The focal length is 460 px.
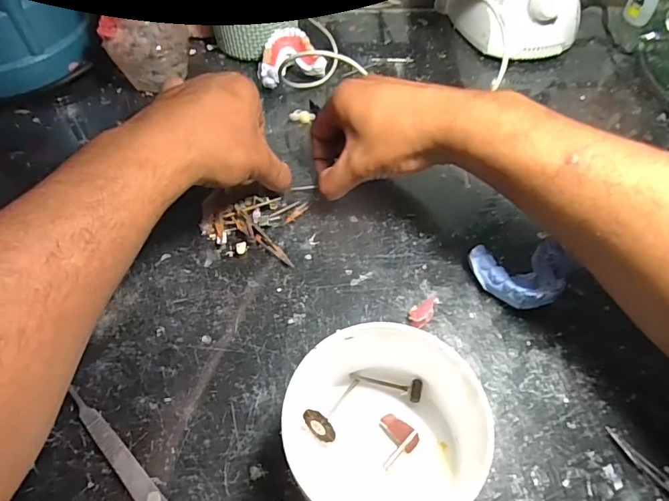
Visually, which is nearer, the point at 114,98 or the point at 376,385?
the point at 376,385

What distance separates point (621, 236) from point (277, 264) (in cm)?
20.7

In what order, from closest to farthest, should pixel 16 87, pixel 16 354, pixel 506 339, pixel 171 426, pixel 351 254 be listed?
pixel 16 354 → pixel 171 426 → pixel 506 339 → pixel 351 254 → pixel 16 87

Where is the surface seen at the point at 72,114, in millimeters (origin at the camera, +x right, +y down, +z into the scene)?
(-242, -126, 425)

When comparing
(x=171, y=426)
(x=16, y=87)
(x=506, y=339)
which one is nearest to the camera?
(x=171, y=426)

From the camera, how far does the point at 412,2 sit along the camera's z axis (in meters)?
0.56

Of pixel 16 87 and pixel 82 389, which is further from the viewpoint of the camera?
pixel 16 87

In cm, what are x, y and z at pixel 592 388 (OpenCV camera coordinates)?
(15.2, 8.2, 27.2)

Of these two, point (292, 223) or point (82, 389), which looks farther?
point (292, 223)

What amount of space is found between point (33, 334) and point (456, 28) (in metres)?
0.50

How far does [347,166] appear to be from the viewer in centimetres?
31.7

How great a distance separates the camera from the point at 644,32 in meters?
0.51

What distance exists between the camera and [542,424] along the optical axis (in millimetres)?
260

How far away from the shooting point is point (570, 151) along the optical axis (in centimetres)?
23.2

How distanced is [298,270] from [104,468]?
0.16 m

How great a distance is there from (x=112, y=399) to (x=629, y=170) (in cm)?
30.0

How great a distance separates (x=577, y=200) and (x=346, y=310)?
150mm

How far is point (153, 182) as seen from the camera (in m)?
0.24

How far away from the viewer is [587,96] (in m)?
0.45

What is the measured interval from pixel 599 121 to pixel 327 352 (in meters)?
0.35

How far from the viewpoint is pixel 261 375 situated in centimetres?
27.8

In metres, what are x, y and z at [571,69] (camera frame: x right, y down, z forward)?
(0.243, -0.186, 0.473)

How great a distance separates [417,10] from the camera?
54.7 centimetres
